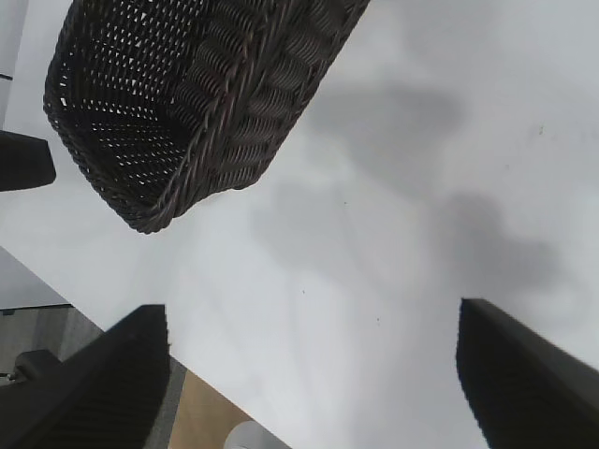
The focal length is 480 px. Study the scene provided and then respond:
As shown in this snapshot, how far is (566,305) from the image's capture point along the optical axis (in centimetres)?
25.1

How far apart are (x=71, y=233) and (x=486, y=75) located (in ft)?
1.41

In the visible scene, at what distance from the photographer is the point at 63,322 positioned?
5.602 feet

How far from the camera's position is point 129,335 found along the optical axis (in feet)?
0.33

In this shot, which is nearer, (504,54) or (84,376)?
(84,376)

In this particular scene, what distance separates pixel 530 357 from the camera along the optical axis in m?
0.09

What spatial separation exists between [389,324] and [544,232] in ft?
0.34

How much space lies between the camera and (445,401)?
278 mm

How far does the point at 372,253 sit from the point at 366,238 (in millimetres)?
11

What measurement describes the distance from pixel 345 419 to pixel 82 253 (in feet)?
1.07

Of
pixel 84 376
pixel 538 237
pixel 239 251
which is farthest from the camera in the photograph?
pixel 239 251

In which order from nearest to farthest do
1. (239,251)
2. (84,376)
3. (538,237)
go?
1. (84,376)
2. (538,237)
3. (239,251)

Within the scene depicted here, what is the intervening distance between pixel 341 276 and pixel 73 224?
1.076 ft

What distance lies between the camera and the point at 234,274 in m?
0.38

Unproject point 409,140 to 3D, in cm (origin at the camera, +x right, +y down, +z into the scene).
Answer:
(6.9, -4.7, 31.0)

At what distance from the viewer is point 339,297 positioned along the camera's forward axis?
322 millimetres

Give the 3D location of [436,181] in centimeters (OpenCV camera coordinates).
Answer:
(8.2, -2.0, 29.6)

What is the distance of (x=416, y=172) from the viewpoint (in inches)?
11.97

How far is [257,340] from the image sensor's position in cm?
35.5

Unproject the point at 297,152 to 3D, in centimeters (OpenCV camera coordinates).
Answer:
(-0.4, -4.6, 35.8)

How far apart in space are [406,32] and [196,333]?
10.88 inches

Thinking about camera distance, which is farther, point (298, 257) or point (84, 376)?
point (298, 257)
